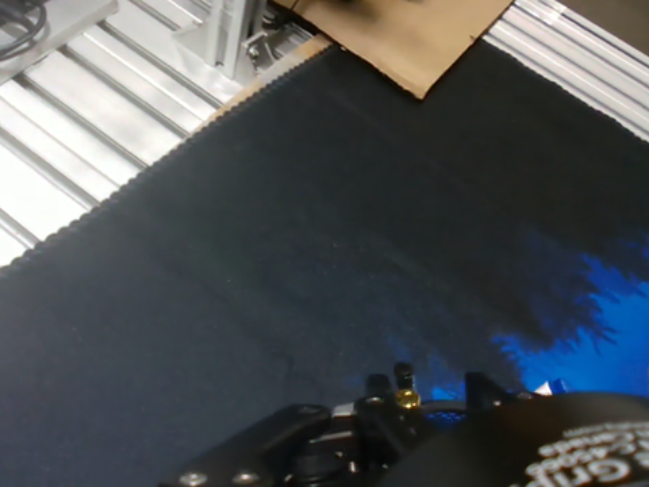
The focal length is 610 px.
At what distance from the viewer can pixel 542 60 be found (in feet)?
2.146

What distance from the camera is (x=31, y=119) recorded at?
0.420 m

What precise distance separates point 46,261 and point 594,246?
40.5 cm

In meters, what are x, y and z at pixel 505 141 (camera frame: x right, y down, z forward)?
(0.162, -0.092, 0.550)

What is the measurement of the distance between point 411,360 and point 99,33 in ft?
1.155

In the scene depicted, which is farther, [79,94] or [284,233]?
[79,94]

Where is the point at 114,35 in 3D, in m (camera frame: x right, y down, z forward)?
(-0.170, -0.167, 0.497)

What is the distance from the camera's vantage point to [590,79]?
65.8 cm

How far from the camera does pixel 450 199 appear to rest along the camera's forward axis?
0.484 m

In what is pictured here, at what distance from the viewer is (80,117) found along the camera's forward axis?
1.422 ft

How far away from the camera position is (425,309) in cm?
41.1

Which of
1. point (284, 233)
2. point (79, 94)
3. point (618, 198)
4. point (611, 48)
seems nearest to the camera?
point (284, 233)

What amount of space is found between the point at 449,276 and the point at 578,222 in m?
0.148

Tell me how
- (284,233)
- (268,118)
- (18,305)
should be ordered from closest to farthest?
1. (18,305)
2. (284,233)
3. (268,118)

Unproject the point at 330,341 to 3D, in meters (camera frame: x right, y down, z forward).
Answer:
(0.004, 0.061, 0.377)

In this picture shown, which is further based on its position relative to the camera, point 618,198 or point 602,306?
point 618,198

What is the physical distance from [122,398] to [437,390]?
0.184 metres

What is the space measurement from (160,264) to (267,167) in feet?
0.385

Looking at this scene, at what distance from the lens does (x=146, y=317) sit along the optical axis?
1.156 feet

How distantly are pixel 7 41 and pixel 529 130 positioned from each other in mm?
439

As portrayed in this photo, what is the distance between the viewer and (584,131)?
59.4cm

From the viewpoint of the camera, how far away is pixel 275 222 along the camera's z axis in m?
0.422

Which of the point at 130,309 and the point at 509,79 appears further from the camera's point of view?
the point at 509,79
